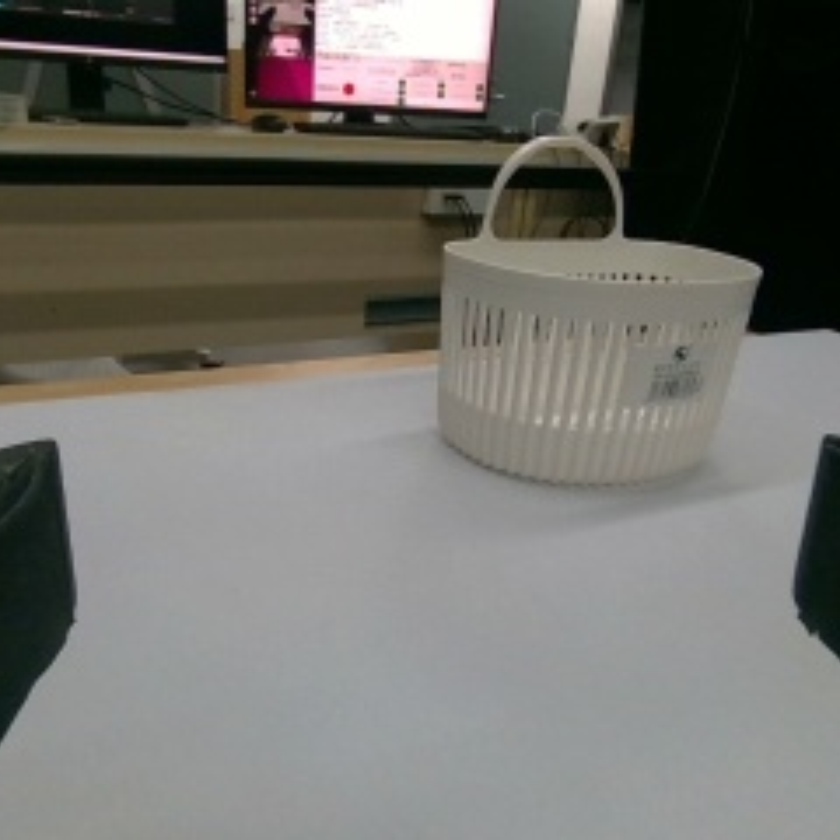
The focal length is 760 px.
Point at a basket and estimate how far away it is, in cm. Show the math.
Position in the image: (593, 323)
Edge pixels: (444, 276), (733, 362)
Size in the image = sqrt((733 - 444)**2 + (362 - 276)**2) = 302 px
True size ~ 14.3 cm
Depth = focal length * true size / size in the image = 760 * 14.3 / 302 = 36.0 cm
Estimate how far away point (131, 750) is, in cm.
20.2
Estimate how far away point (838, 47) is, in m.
1.368
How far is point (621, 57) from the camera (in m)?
4.666
